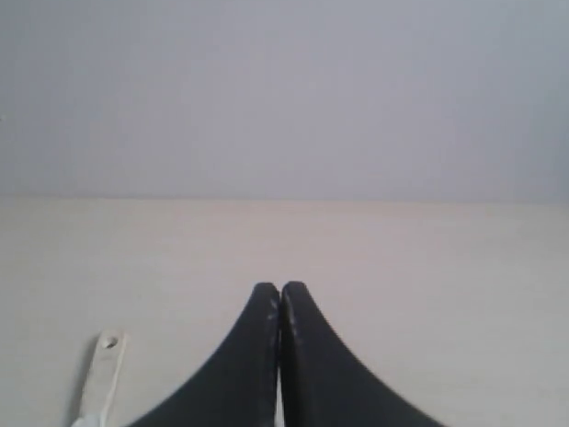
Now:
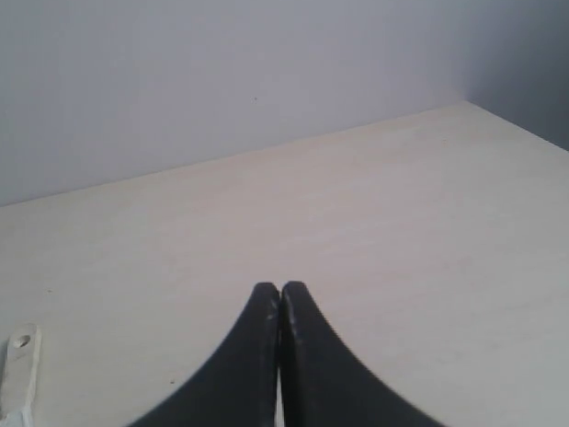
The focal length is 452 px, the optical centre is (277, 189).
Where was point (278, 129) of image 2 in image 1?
[378, 190]
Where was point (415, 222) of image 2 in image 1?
[515, 329]
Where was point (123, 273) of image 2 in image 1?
[209, 300]
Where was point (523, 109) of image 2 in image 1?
out of view
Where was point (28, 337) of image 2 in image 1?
[115, 339]
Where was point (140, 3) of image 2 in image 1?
[282, 50]
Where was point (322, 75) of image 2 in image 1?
[437, 148]
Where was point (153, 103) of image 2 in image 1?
[267, 141]
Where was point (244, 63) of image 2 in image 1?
[362, 122]
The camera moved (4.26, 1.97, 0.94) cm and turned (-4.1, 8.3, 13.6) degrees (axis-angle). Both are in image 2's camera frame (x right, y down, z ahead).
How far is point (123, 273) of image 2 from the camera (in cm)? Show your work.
In image 1: (209, 300)
Lens distortion: small
Corrected for the turn = (209, 300) rotated by (4.1, -8.3, -13.6) degrees = (167, 290)
Parallax in x = 167 − 123 = 44 px
Pixels from centre = 167 − 277 = -110 px
Depth = (focal length × move right − pixels from centre × move ahead) / parallax = (452 × 4.26 − (-110) × 0.94) / 44 = (1925.52 − (-103.4)) / 44 = 2028.92 / 44 = 46.1 cm
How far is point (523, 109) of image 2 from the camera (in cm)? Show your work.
In image 1: out of view, so can't triangulate
Estimated depth ≈ 75.7 cm
